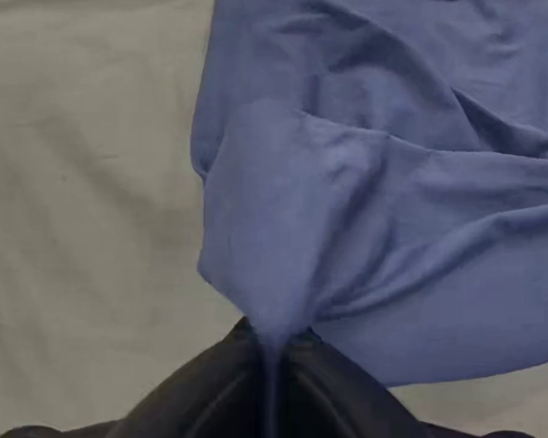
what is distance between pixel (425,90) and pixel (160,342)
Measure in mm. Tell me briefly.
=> They're about 231 mm apart.
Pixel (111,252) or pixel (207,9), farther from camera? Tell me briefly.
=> pixel (207,9)
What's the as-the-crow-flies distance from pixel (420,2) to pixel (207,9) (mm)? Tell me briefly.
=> About 188 mm, straight-line.
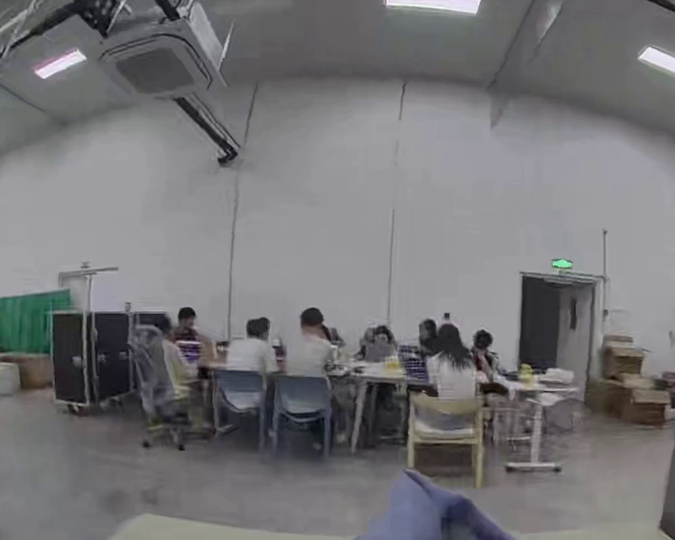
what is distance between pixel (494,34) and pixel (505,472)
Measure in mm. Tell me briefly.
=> They're about 5770 mm apart.
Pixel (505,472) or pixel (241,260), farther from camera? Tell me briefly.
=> pixel (241,260)
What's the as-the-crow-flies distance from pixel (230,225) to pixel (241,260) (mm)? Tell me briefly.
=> About 627 mm, straight-line.
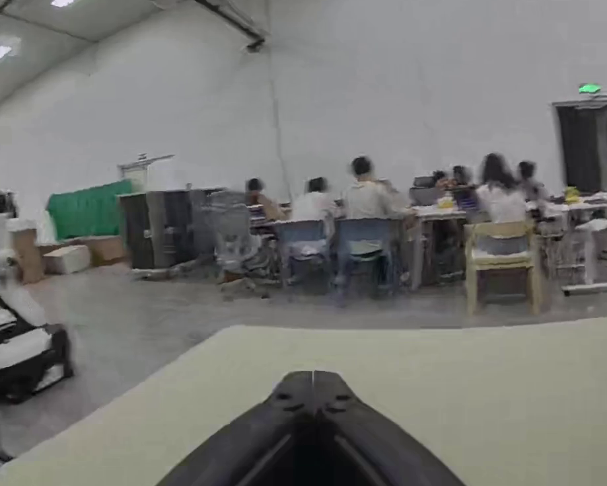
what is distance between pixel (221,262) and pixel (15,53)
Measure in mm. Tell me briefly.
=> They're about 8325 mm apart.
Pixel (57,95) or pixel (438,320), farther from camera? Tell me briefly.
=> pixel (57,95)
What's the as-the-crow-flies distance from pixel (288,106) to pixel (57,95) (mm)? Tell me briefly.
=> About 6808 mm, straight-line.
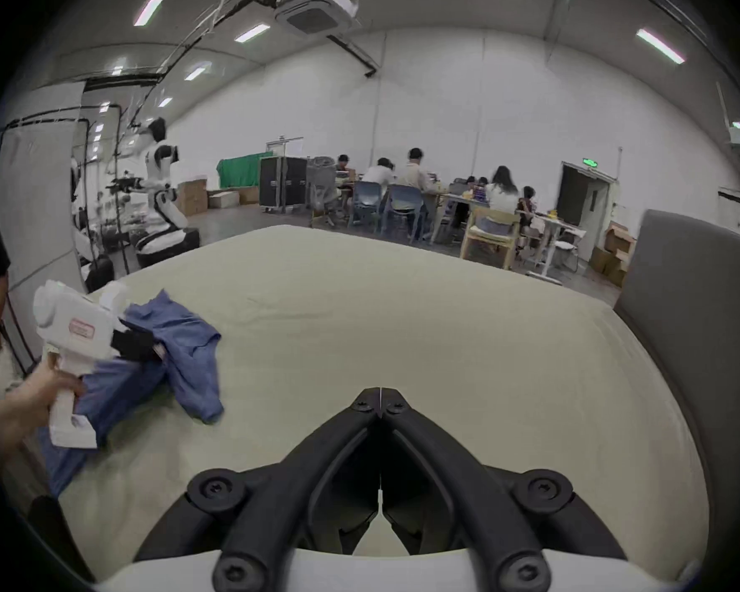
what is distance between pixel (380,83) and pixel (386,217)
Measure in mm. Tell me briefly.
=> They're about 4572 mm apart.
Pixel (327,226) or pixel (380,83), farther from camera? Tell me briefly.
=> pixel (380,83)
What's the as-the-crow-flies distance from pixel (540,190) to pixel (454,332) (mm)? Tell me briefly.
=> About 5672 mm, straight-line.
